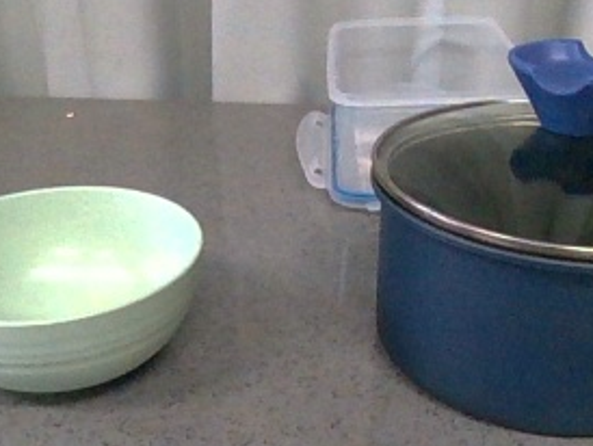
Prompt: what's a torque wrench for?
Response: It tightens a fastener to a set torque.

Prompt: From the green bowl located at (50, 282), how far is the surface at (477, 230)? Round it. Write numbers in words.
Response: twenty-two centimetres

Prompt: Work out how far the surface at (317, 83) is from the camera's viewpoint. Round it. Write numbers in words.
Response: seventy-eight centimetres

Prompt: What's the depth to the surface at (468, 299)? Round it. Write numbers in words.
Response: thirty-four centimetres

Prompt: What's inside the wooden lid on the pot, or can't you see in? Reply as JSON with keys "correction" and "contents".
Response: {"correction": "the lid is glass with a metal rim, not wooden", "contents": "can't be made out"}

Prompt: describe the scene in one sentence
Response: A pale green bowl, a clear plastic container and a dark blue pot with a lid sit on a grey speckled countertop.

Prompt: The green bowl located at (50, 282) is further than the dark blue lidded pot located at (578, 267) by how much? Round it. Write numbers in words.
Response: thirteen centimetres

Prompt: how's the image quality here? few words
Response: a bit soft and grainy

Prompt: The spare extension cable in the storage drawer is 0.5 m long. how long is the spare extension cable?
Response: The spare extension cable is 0.5 m long.

